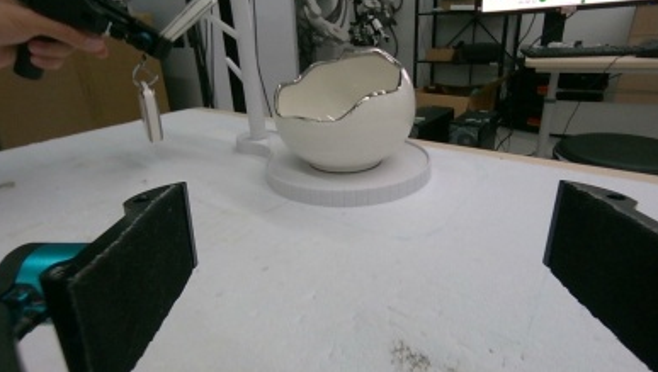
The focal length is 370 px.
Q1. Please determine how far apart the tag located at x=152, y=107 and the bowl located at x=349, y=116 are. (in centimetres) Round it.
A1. 24 centimetres

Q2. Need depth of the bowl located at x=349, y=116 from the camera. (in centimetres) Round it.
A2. 29 centimetres

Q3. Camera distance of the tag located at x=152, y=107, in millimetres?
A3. 408 millimetres

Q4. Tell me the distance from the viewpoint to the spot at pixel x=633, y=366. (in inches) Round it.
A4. 6 inches

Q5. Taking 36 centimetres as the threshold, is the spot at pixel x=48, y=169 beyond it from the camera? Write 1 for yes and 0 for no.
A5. 1

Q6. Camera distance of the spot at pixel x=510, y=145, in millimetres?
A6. 2293 millimetres

